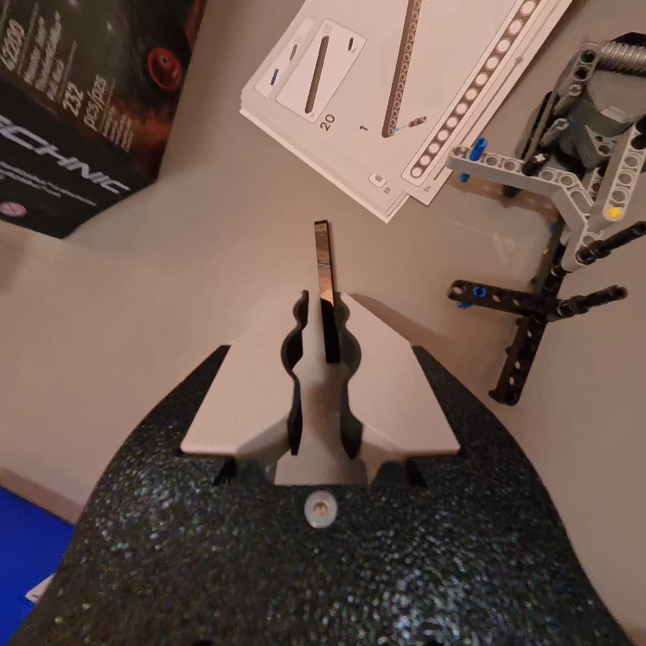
depth from camera for point (347,299)
A: 12.4 centimeters
B: 5.7 centimeters
A
Distance from camera to point (453,51): does it exceed 10 centimeters?
A: Yes
B: No
A
I want the one farther from the camera, point (557,172) or point (472,130).
A: point (472,130)
B: point (557,172)
A
How far away from the viewer does point (610,405) sit?
A: 37.7 centimeters
B: 23.0 centimeters
C: 14.0 centimeters
D: 61.8 centimeters
C
